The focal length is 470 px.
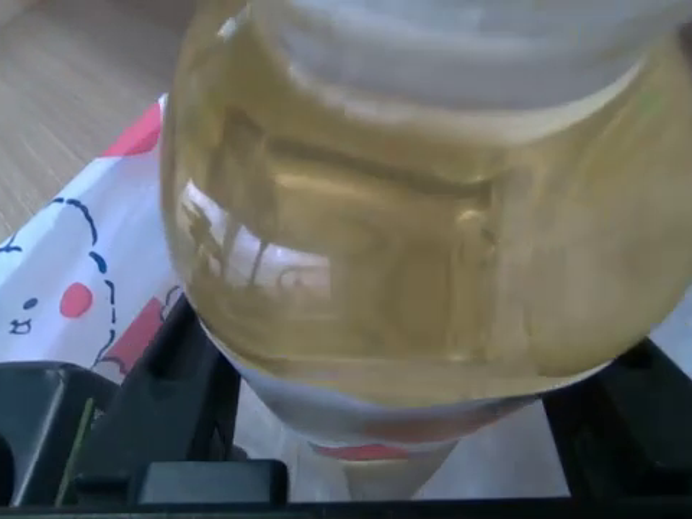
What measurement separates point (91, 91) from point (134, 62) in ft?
0.123

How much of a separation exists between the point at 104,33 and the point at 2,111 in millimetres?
102

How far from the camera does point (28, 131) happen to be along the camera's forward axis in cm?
31.7

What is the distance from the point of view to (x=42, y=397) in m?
0.093

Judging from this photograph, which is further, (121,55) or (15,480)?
(121,55)

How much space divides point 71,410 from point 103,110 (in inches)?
10.67

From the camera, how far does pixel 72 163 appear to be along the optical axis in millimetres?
280

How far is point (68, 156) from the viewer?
28.6 cm

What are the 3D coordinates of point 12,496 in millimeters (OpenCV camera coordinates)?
(-61, 44, 84)

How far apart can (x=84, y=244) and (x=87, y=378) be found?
0.053 meters

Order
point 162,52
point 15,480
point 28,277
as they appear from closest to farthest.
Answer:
point 15,480
point 28,277
point 162,52

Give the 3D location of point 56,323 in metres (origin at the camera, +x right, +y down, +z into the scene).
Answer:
(-0.089, 0.020, 0.143)

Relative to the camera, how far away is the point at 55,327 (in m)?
0.143

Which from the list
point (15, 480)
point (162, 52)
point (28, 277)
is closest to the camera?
point (15, 480)

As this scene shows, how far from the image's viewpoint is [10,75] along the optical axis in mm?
379

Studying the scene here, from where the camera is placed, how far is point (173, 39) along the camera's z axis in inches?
13.68

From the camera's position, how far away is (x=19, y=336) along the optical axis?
137 millimetres

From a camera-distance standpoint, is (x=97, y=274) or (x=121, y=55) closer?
(x=97, y=274)

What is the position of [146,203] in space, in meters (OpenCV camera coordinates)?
(-0.063, -0.018, 0.148)

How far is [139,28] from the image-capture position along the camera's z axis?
371 mm

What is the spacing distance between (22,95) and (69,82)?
43 millimetres

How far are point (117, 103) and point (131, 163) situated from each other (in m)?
0.207
